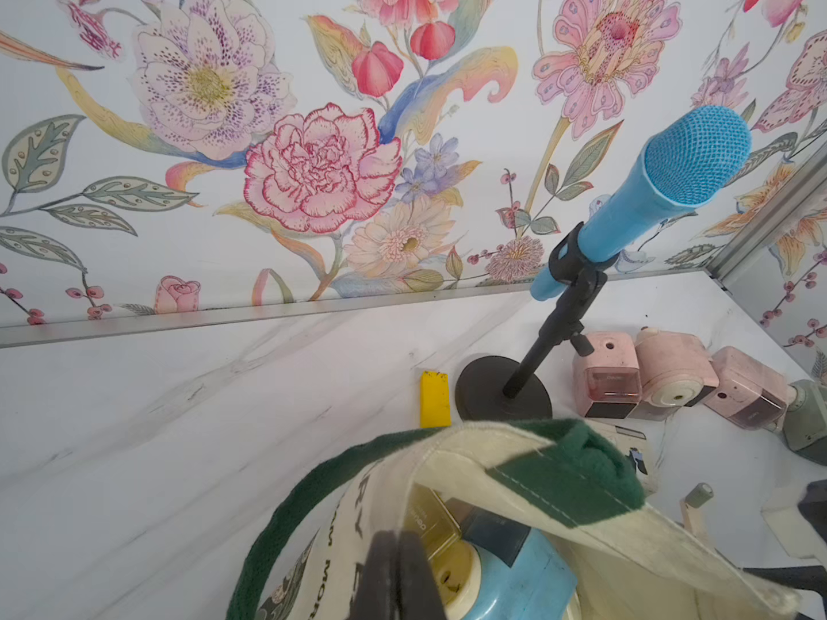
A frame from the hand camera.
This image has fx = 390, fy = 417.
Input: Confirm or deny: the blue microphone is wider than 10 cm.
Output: no
